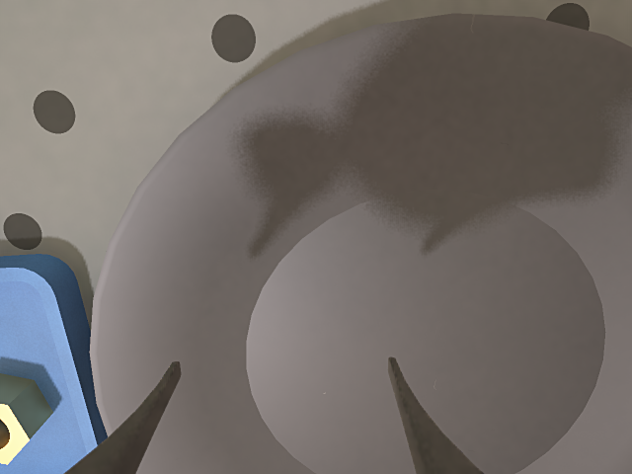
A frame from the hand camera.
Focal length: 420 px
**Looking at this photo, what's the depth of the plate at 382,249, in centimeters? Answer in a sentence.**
In camera coordinates, the plate at 382,249 has a depth of 16.8 centimeters.

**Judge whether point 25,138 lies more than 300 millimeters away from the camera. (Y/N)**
N

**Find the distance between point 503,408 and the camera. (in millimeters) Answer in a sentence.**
The distance between the lens and point 503,408 is 189 millimeters.

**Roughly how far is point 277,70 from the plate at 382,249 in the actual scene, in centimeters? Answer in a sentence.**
As the crow flies, point 277,70 to the plate at 382,249 is 7.8 centimeters.

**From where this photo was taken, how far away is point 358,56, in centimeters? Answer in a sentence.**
The camera is separated from point 358,56 by 12.9 centimeters.

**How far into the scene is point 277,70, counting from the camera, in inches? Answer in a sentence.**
The range from the camera to point 277,70 is 5.1 inches.

